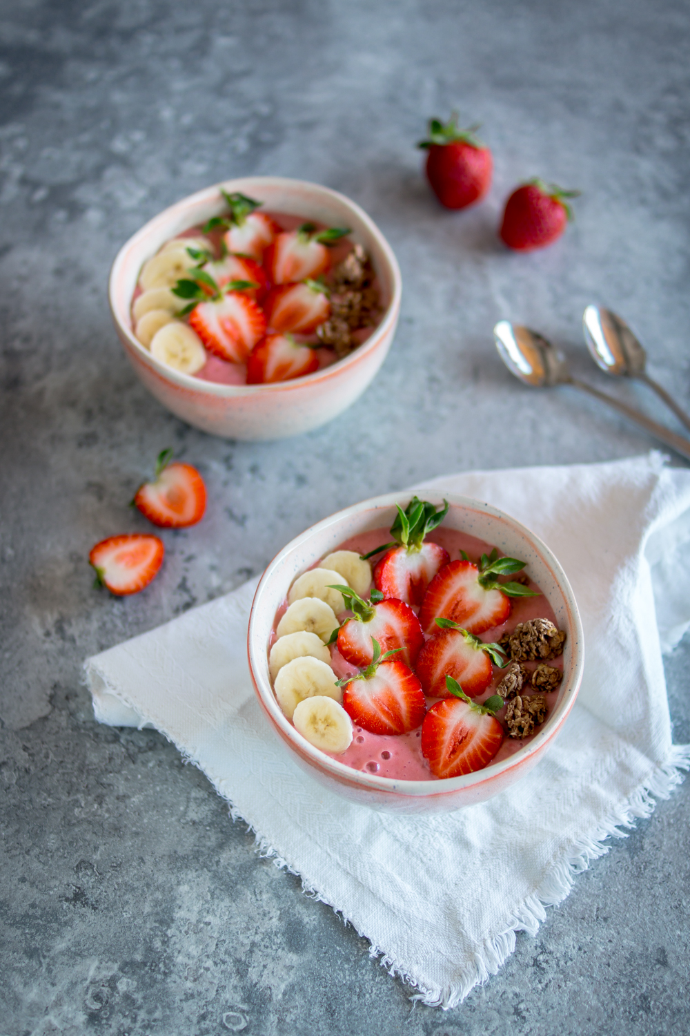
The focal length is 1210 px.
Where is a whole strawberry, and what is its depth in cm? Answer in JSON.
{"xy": [456, 164], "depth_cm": 73.7}
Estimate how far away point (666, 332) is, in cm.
71.1
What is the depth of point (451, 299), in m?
0.722
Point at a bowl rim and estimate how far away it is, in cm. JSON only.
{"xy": [421, 784], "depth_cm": 47.0}
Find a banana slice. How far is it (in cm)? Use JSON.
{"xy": [304, 683], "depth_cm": 51.3}
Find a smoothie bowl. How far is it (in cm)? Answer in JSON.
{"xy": [416, 652], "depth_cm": 52.7}
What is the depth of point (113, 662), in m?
0.562
